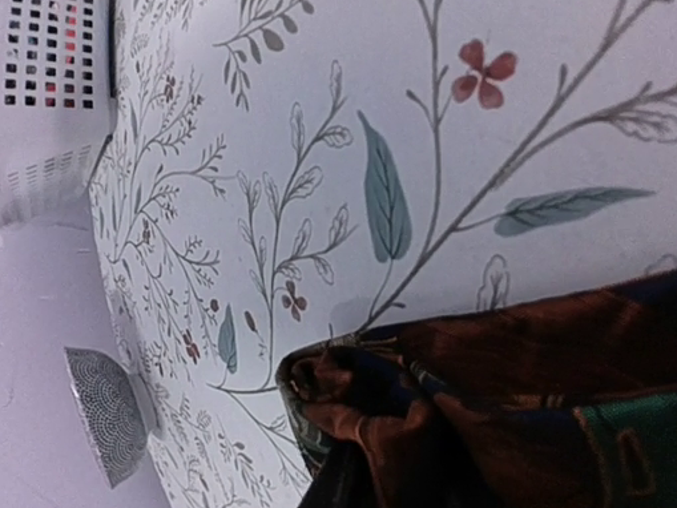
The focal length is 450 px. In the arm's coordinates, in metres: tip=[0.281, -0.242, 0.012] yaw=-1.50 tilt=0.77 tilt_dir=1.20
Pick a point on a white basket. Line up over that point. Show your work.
White basket: pixel (45, 109)
Going straight down, the gripper lands at: (430, 432)
Offset right in the picture ~ -0.252 m
Offset up in the picture ~ 0.104 m
Picture right, in the arm's axes = (cos(yaw), sin(yaw)) = (cos(-1.50), sin(-1.50)) = (0.071, -0.997)
Picture up, in the arm's axes = (-sin(yaw), cos(yaw)) = (0.997, 0.071)
Move = offset right * picture right + offset up * picture up = -0.252 * (0.071, -0.997) + 0.104 * (0.997, 0.071) = (0.086, 0.259) m
Goal = tip + move = (0.281, -0.242) + (0.086, 0.259) = (0.367, 0.017) m
Distance to move = sqrt(0.086**2 + 0.259**2) = 0.273 m
Already lined up (within 0.02 m)? 0.273 >= 0.02, so no
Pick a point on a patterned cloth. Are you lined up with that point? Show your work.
Patterned cloth: pixel (648, 412)
Going straight down, the gripper lands at: (430, 432)
Offset right in the picture ~ 0.050 m
Offset up in the picture ~ 0.033 m
Picture right, in the arm's axes = (cos(yaw), sin(yaw)) = (cos(-1.50), sin(-1.50)) = (0.071, -0.997)
Picture up, in the arm's axes = (-sin(yaw), cos(yaw)) = (0.997, 0.071)
Move = offset right * picture right + offset up * picture up = 0.050 * (0.071, -0.997) + 0.033 * (0.997, 0.071) = (0.036, -0.048) m
Goal = tip + move = (0.281, -0.242) + (0.036, -0.048) = (0.317, -0.290) m
Distance to move = sqrt(0.036**2 + (-0.048)**2) = 0.060 m
Lined up (within 0.02 m)? 0.060 >= 0.02, so no
